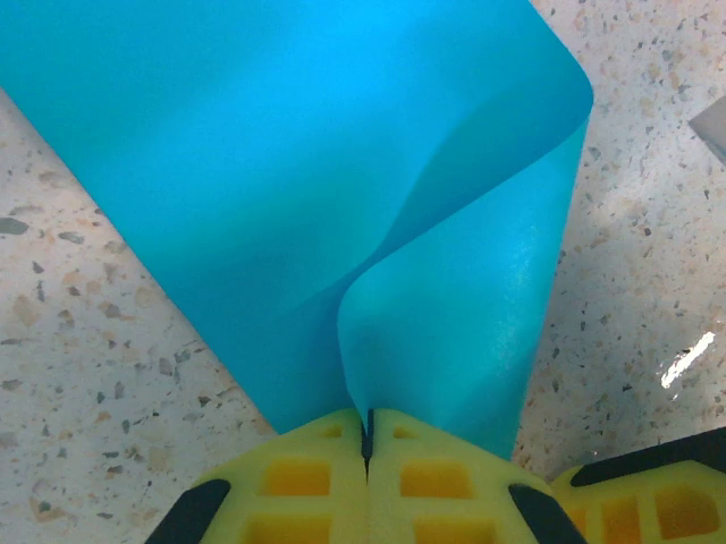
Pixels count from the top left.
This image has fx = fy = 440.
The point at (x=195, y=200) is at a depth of 8 centimeters.
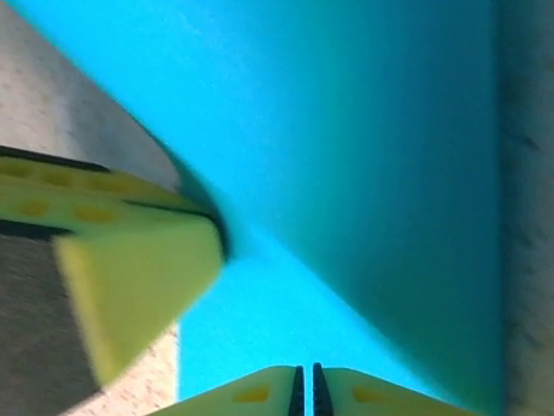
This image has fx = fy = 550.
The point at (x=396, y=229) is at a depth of 10 centimeters.
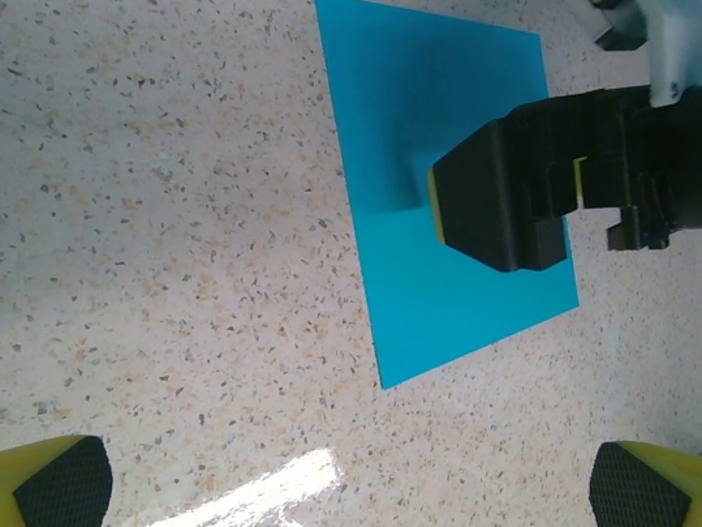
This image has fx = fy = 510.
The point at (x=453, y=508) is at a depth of 27 centimeters.
